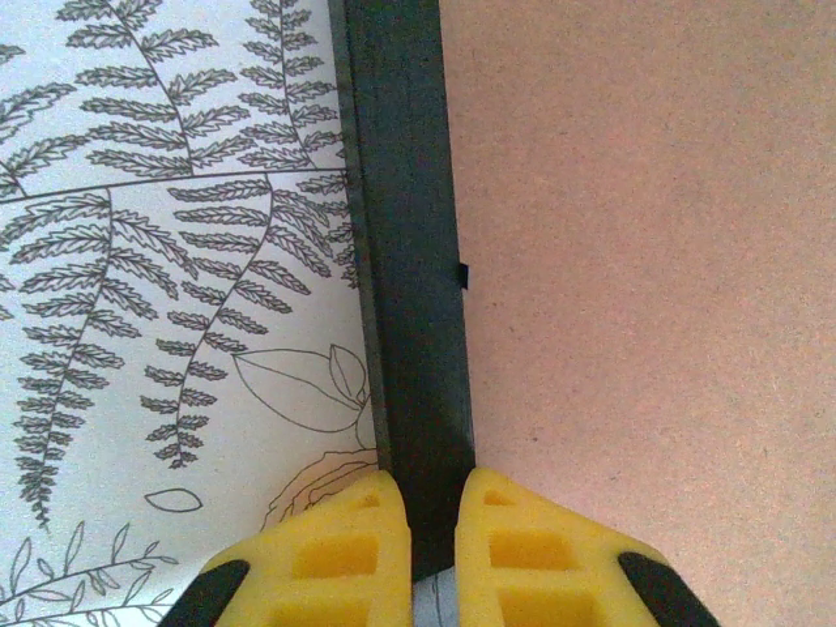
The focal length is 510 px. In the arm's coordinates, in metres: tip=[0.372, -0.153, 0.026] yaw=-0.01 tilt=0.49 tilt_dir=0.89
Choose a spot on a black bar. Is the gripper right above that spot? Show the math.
Black bar: pixel (387, 39)
Going straight down, the gripper lands at: (432, 500)
Error right in the picture ≈ -0.007 m
Error up in the picture ≈ 0.080 m
Picture right, in the arm's axes = (cos(yaw), sin(yaw)) = (cos(-0.01), sin(-0.01)) = (1.000, -0.010)
Picture up, in the arm's axes = (-sin(yaw), cos(yaw)) = (0.010, 1.000)
Move = error right * picture right + error up * picture up = -0.007 * (1.000, -0.010) + 0.080 * (0.010, 1.000) = (-0.006, 0.080) m
New position = tip + move = (0.372, -0.153) + (-0.006, 0.080) = (0.366, -0.073) m
Distance to move = sqrt((-0.006)^2 + 0.080^2) = 0.080 m
Lined up (within 0.02 m)? 0.080 >= 0.02, so no
